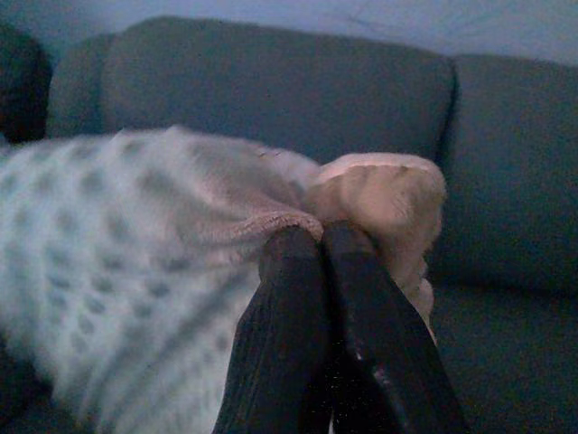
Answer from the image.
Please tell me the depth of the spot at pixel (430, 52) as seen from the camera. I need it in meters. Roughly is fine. 0.54 meters.
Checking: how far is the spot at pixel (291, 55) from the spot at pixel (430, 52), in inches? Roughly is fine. They're about 8 inches apart.
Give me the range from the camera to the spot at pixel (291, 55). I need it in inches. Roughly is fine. Approximately 19 inches.
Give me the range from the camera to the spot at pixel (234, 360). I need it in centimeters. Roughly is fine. Looks like 6 centimeters.
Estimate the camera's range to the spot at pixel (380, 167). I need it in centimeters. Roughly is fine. Somewhere near 10 centimeters.
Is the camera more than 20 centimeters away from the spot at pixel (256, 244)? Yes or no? No.
